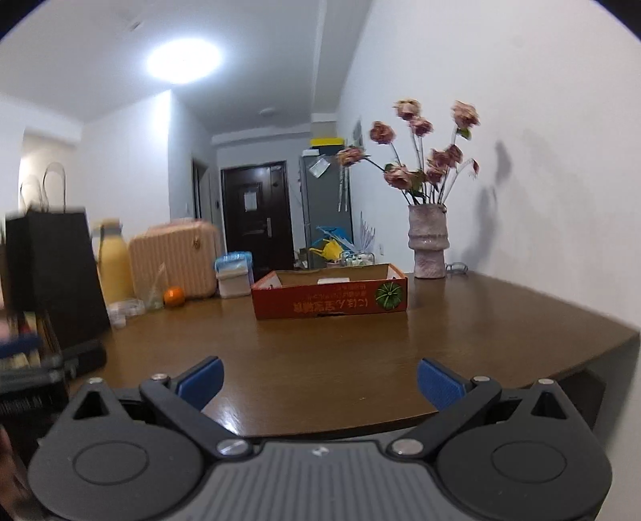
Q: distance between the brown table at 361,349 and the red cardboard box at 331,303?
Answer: Approx. 18.3 cm
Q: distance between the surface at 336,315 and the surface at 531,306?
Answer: Approx. 44.1 cm
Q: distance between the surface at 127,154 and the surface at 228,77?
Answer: Approx. 143.7 cm
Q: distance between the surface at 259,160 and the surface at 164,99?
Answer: Approx. 242.2 cm
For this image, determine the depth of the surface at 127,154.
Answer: Approx. 261.8 cm
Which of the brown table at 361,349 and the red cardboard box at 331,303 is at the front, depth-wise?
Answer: The brown table
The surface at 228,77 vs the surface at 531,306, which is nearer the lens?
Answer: The surface at 531,306
